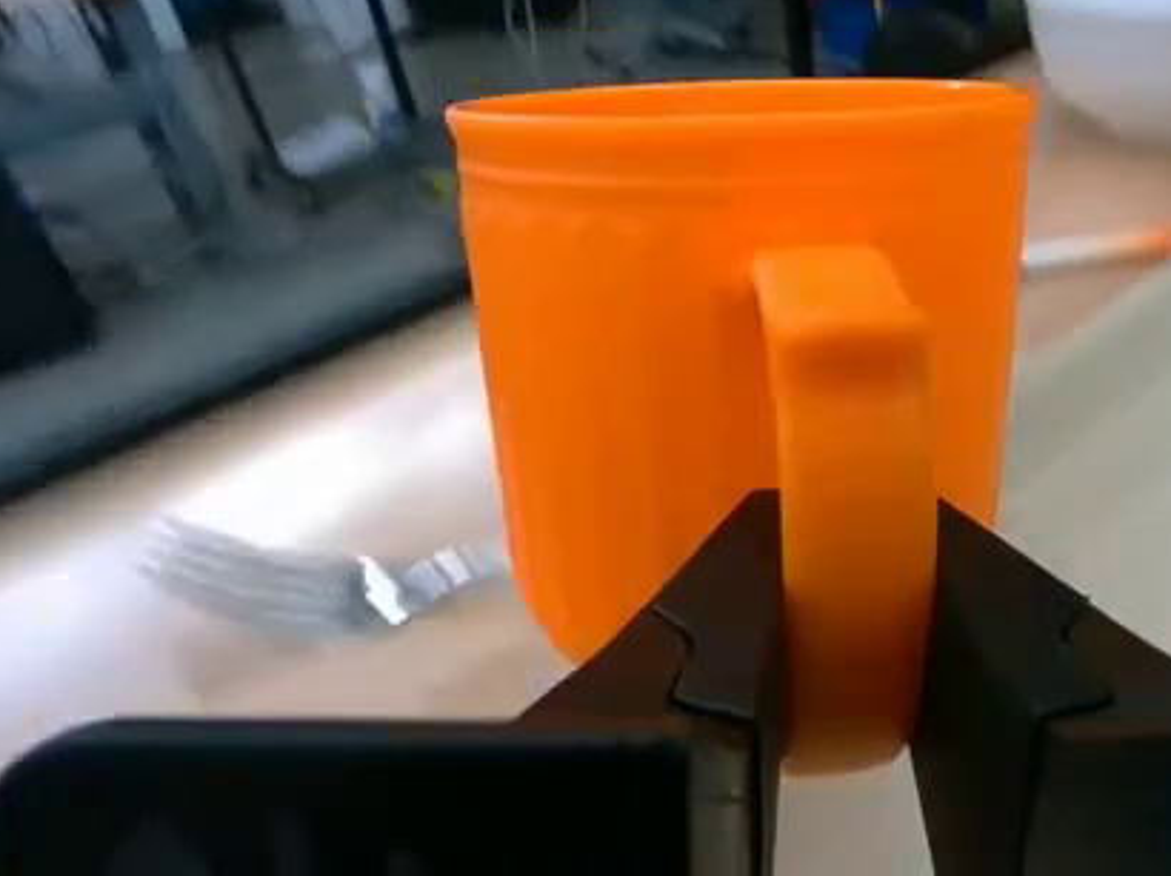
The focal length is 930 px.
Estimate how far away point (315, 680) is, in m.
0.243
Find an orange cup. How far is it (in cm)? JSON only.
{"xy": [744, 235], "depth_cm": 10.8}
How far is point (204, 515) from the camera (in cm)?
31.0
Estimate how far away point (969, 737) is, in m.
0.067
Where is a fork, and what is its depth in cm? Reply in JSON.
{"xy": [304, 594], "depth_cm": 27.0}
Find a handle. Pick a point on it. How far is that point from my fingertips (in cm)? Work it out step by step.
Where the fingertips would meet: pixel (802, 533), depth: about 11.0 cm
Handle: pixel (838, 315), depth: about 8.1 cm
Forward = object depth - fingertip depth = 8.1 - 11.0 = -2.9 cm
Right of the fingertips: about 0.0 cm
Down from the fingertips: about -2.4 cm
Total distance = sqrt(forward^2 + right^2 + down^2) = sqrt((-2.9)^2 + 0.0^2 + (-2.4)^2) = 3.8 cm
